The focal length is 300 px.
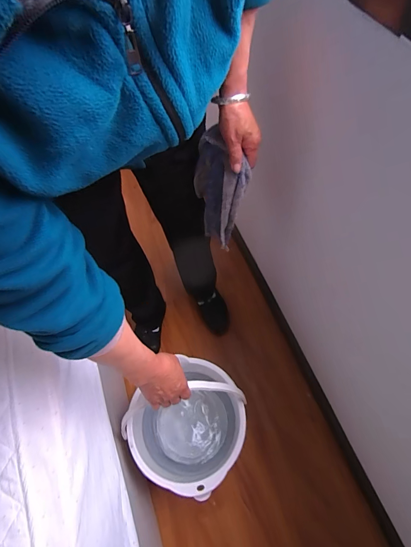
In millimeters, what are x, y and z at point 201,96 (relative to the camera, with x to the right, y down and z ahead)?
(-3, -144, 247)

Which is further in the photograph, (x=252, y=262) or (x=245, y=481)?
(x=252, y=262)

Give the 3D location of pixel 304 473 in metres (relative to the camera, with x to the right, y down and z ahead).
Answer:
(0.271, 0.546, 0.832)

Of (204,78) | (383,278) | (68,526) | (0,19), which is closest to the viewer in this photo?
(0,19)

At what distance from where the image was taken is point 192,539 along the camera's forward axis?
77.9 centimetres

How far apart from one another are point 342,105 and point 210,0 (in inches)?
15.46

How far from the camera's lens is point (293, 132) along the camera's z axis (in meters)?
0.605

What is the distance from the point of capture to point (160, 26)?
18.4 cm

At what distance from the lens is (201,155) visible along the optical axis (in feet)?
1.834

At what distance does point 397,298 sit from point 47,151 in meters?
0.557

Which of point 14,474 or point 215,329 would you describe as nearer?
point 14,474

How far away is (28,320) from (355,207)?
0.537 m

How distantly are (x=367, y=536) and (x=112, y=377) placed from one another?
76.0cm

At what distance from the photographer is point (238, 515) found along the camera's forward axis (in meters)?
0.798

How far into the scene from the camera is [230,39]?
0.757ft

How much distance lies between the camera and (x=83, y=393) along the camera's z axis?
0.603m

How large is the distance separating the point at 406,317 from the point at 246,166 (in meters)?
0.372

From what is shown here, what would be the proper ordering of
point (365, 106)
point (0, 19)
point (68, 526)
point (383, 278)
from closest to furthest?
point (0, 19) < point (68, 526) < point (365, 106) < point (383, 278)

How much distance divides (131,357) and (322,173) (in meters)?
0.484

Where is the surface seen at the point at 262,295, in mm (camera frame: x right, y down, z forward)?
(201, 79, 1084)

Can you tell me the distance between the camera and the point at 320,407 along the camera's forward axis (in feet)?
2.896

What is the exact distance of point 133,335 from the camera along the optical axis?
1.408 feet

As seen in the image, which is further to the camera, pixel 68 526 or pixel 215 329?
pixel 215 329
